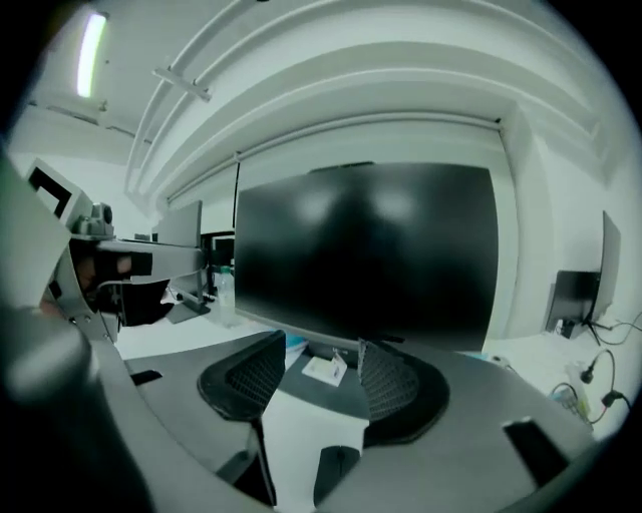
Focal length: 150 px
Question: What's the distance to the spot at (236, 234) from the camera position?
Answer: 34.4 centimeters.

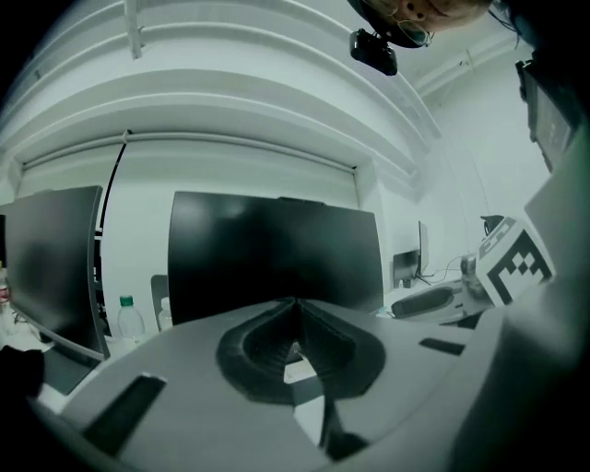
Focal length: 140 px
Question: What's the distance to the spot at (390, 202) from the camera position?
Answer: 104.6 centimeters.

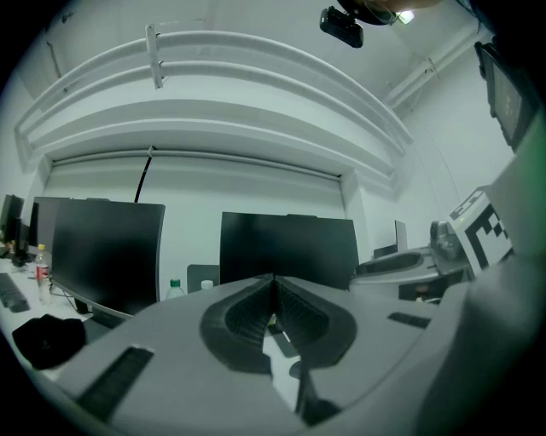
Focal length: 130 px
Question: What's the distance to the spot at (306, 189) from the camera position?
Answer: 110.3 centimeters.

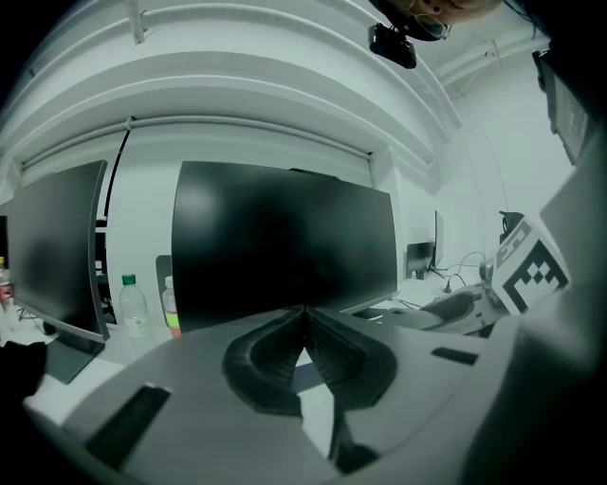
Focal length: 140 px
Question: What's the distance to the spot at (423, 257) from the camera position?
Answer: 91.4 centimeters.

